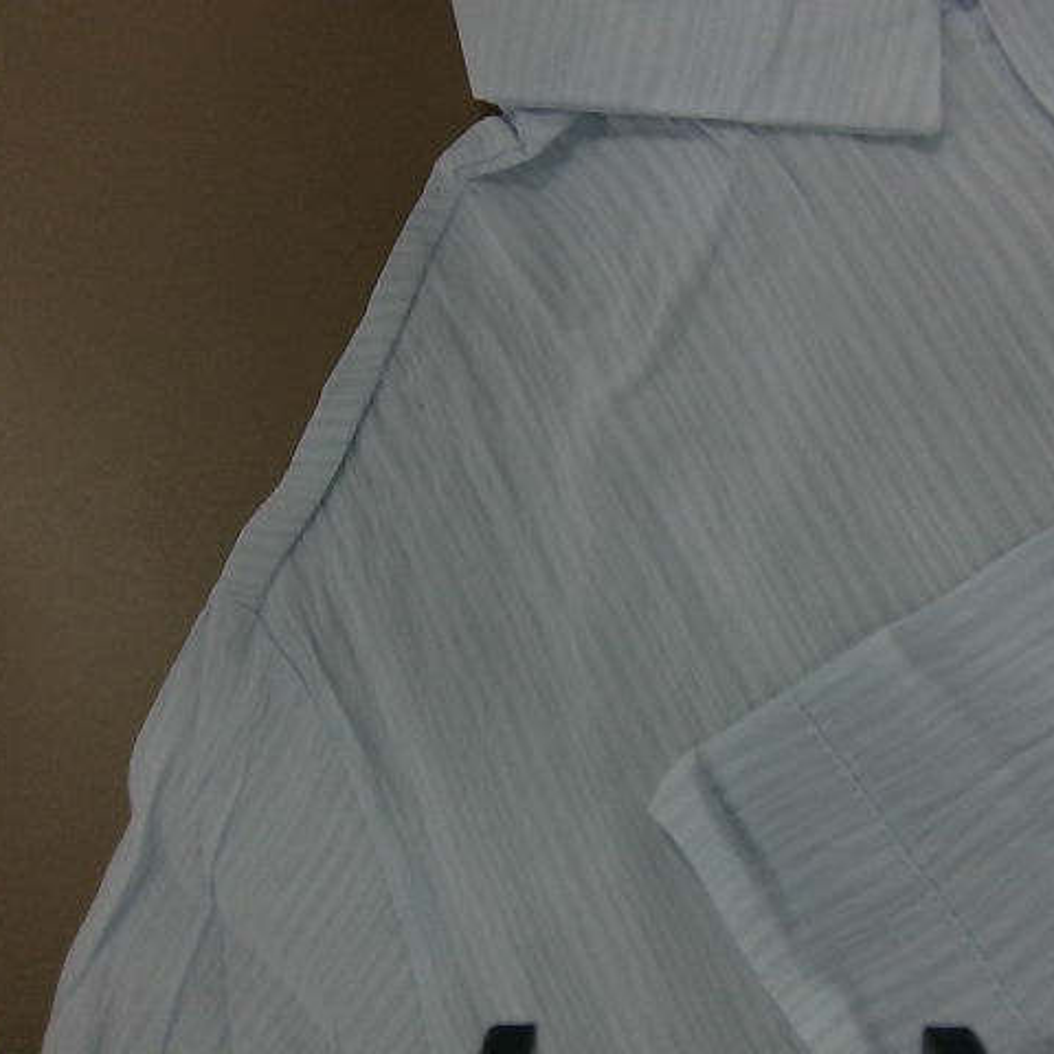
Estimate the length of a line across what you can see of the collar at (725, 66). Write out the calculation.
True size ≈ 12.1 cm
Opposite edges: (468, 66), (938, 66)
Size in the image = 938 - 468 = 470 px
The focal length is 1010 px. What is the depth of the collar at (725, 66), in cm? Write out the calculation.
Depth = focal length * true size / size in the image = 1010 * 12.1 / 470 = 26.0 cm
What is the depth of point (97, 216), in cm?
32.0
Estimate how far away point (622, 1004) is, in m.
0.253
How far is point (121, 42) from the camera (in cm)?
31.8
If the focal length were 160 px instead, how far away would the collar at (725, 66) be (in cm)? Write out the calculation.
Depth = focal length * true size / size in the image = 160 * 12.1 / 470 = 4.1 cm
